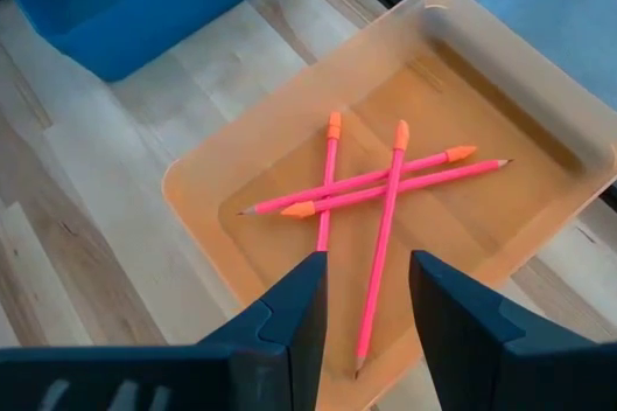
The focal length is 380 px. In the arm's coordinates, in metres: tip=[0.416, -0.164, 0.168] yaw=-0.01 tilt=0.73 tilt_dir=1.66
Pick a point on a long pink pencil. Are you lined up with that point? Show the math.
Long pink pencil: at (401, 132)
Spot straight below the gripper: (373, 313)
Error right in the picture ≈ 0.028 m
Error up in the picture ≈ 0.143 m
Picture right, in the arm's axes = (cos(yaw), sin(yaw)) = (cos(-0.01), sin(-0.01)) = (1.000, -0.010)
Picture up, in the arm's axes = (-sin(yaw), cos(yaw)) = (0.010, 1.000)
Move = error right × picture right + error up × picture up = 0.028 × (1.000, -0.010) + 0.143 × (0.010, 1.000) = (0.029, 0.143) m
Goal = tip + move = (0.416, -0.164) + (0.029, 0.143) = (0.445, -0.021) m
Distance to move = √(0.029² + 0.143²) = 0.146 m
Lined up (within 0.02 m)? 0.146 ≥ 0.02, so no
